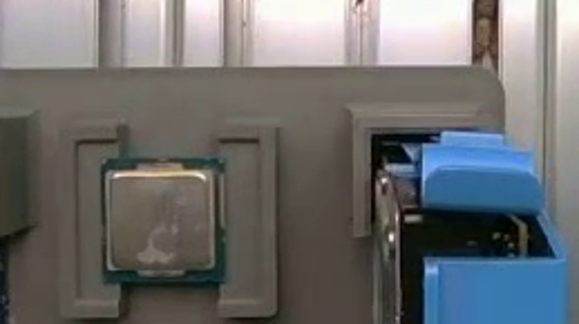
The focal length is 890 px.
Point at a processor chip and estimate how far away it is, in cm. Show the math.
Position in the image: (164, 231)
Edge pixels: (163, 162), (163, 282)
Size in the image = 282 − 162 = 120 px
Actual size ≈ 3.6 cm
Depth = focal length × actual size / size in the image = 890 × 3.6 / 120 = 26.7 cm
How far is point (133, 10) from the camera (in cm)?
28.3
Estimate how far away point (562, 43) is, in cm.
28.7
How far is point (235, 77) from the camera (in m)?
0.28
